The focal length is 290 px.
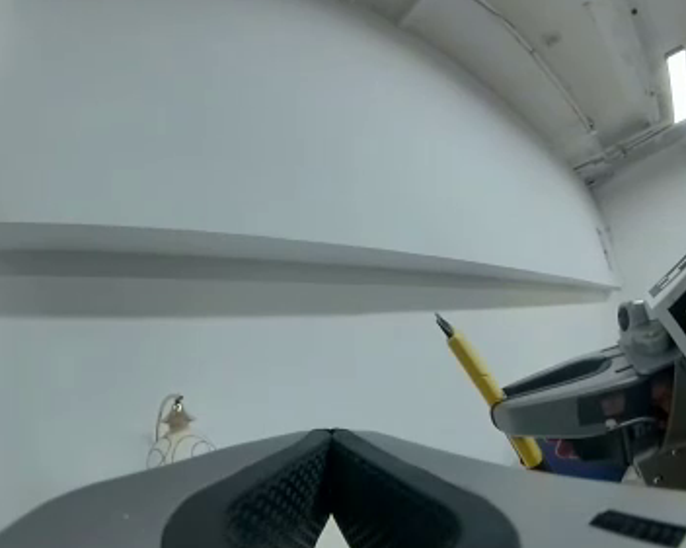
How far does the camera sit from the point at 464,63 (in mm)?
1766

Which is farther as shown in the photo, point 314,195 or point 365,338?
point 365,338

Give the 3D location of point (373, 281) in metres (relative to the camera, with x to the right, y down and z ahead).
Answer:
(0.095, 0.024, 0.919)

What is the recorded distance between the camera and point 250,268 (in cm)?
71.7

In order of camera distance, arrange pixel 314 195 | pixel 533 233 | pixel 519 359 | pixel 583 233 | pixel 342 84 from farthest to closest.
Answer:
pixel 583 233 → pixel 533 233 → pixel 519 359 → pixel 342 84 → pixel 314 195

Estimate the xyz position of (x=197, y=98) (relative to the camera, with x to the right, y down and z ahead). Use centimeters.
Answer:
(-34.3, -42.7, 60.8)

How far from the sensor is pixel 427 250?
0.867 meters

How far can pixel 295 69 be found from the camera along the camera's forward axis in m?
0.825

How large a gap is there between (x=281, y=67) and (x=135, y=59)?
1.374 ft

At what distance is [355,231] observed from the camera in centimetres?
73.3

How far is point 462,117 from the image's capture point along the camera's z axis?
139.9 cm

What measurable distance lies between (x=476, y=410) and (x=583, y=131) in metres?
3.103

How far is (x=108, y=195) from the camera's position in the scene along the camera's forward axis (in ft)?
1.461

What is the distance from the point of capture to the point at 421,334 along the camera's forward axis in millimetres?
975

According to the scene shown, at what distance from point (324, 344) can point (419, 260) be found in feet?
1.312

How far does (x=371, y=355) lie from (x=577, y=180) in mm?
3650

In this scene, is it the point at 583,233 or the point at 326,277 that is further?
the point at 583,233

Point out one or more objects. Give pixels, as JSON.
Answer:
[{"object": "knife", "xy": [472, 373]}]
